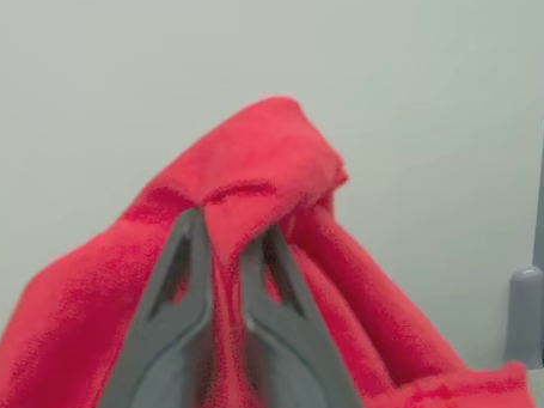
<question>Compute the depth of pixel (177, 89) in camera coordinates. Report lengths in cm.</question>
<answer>Depth: 57.9 centimetres.</answer>
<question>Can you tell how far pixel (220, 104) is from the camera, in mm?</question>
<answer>Around 590 millimetres.</answer>
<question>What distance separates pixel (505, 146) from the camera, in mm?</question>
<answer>Pixel (505, 146) sits about 637 millimetres away.</answer>
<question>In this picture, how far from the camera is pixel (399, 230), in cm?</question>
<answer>Pixel (399, 230) sits about 67.8 centimetres away.</answer>
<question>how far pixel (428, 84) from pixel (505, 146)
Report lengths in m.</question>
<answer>~0.115 metres</answer>
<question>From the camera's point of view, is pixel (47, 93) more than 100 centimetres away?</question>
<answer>no</answer>
